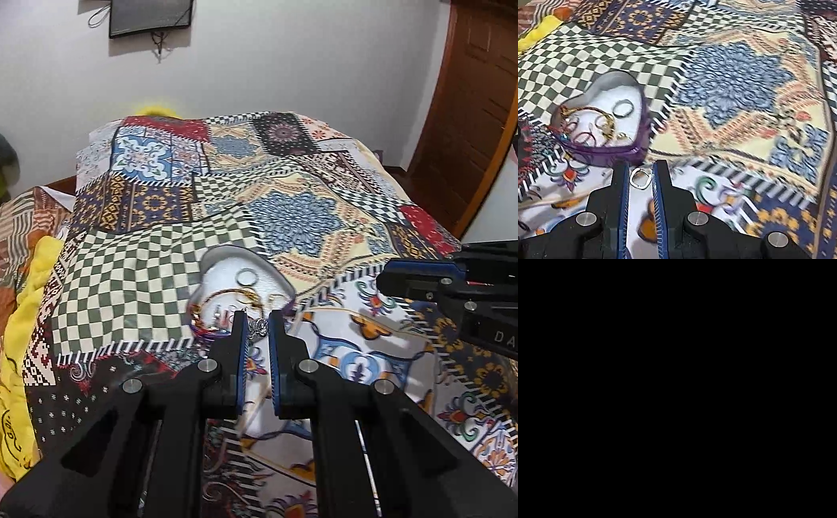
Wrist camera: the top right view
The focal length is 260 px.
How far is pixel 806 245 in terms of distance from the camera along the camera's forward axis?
6.38 inches

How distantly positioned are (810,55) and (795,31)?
0.044 meters

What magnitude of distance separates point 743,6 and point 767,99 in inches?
12.31

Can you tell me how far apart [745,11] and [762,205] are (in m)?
0.395

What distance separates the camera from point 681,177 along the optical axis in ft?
0.637

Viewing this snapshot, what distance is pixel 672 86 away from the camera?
281 mm

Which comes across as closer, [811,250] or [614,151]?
[811,250]

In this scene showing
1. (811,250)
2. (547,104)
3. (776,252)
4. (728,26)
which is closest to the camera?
(776,252)

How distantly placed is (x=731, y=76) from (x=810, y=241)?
191 millimetres

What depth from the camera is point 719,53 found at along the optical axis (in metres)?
0.304

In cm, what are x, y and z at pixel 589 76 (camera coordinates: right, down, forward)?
(-10.9, -6.6, 30.5)

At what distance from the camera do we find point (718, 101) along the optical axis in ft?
0.868

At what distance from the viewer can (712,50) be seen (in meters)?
0.307

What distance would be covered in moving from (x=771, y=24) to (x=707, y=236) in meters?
0.350

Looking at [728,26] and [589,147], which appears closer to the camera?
[589,147]

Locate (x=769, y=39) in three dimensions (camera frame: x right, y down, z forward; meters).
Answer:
(0.129, -0.118, 0.322)

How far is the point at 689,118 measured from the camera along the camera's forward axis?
0.262 metres

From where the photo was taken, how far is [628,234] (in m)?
0.165

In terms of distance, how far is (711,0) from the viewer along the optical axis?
462 mm

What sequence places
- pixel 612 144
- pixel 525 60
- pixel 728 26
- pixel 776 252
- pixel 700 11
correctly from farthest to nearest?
pixel 700 11, pixel 728 26, pixel 525 60, pixel 612 144, pixel 776 252

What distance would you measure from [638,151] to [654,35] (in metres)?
0.234

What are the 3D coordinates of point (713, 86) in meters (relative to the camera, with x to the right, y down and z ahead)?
(0.039, -0.045, 0.274)

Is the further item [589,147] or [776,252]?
[589,147]
